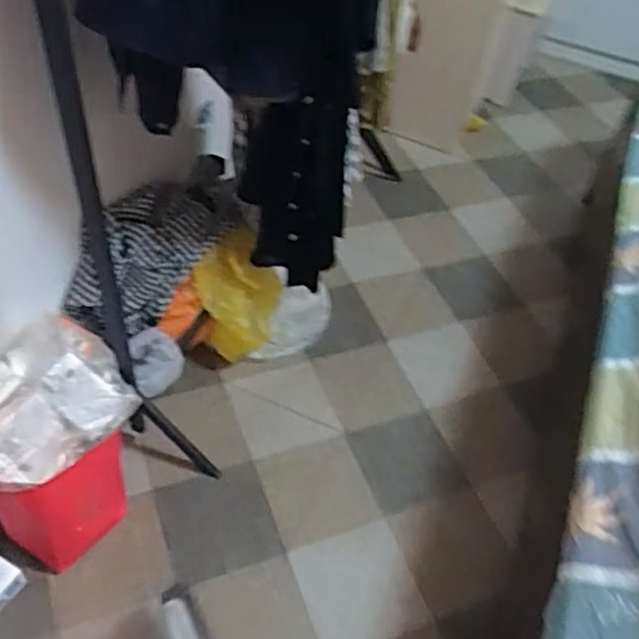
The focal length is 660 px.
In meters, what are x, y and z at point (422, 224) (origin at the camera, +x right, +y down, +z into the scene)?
(0.299, -0.275, 1.925)

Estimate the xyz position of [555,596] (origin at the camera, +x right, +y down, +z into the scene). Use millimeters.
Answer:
(298, 350, 838)

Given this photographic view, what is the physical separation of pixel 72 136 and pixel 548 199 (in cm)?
154.9

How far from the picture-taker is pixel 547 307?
1.81 meters

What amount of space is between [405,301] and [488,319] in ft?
0.73

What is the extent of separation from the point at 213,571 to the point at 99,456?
305 mm

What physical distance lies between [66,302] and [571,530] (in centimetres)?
100.8

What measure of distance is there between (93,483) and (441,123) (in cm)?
155.8

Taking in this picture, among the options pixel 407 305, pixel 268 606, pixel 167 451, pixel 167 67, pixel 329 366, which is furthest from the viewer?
pixel 407 305

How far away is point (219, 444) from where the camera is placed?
1.43 meters

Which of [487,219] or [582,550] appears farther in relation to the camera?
[487,219]

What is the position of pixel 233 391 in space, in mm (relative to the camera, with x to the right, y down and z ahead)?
(-195, 165, 1516)

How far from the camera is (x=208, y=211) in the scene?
1424 millimetres

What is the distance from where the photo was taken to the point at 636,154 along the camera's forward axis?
4.719 feet

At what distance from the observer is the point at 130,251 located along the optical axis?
51.78 inches

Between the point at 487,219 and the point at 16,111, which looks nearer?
the point at 16,111

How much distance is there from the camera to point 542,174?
6.923 feet

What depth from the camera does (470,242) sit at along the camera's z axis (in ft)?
6.16

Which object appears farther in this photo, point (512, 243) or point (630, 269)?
point (512, 243)

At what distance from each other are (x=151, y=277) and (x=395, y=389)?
1.954 ft

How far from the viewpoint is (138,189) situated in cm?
145.0

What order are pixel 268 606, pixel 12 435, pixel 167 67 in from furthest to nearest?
pixel 268 606 → pixel 12 435 → pixel 167 67

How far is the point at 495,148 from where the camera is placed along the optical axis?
2.27 metres
